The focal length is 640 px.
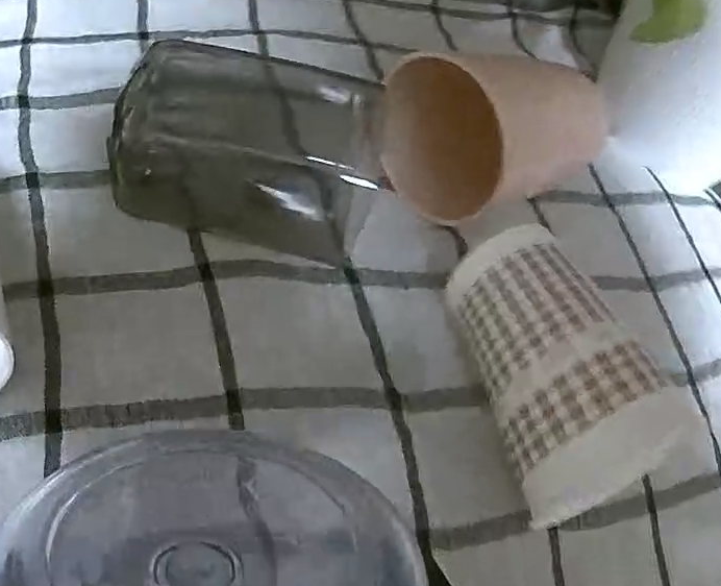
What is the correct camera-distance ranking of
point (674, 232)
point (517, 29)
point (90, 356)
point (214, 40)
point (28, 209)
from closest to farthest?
point (90, 356)
point (28, 209)
point (214, 40)
point (674, 232)
point (517, 29)

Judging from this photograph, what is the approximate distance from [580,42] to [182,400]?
0.388 m

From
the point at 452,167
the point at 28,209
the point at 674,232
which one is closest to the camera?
the point at 28,209

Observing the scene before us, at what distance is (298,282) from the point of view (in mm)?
245

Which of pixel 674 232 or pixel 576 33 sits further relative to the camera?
pixel 576 33

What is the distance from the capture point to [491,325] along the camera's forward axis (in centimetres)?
22.0

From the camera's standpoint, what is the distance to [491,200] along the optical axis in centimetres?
25.1

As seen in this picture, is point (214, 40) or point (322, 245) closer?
point (322, 245)

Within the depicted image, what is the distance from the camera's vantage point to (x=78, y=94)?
0.266 meters

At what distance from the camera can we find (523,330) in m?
0.210

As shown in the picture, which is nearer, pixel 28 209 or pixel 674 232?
pixel 28 209

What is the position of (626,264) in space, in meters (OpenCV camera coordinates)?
(0.143, -0.019, 0.321)

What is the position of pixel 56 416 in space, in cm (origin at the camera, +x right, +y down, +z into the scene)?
(-9.7, 3.9, 18.6)

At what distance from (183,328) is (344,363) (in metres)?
0.059

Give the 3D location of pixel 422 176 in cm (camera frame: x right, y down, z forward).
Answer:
(2.9, -5.1, 28.1)

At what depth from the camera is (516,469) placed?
0.691 feet

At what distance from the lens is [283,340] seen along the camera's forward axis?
229 mm

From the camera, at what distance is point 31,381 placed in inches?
7.47

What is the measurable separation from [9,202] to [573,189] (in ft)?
0.915

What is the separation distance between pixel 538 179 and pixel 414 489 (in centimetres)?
14.2

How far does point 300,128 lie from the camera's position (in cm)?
22.2

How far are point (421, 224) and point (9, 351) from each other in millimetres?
181

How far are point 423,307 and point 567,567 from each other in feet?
0.381
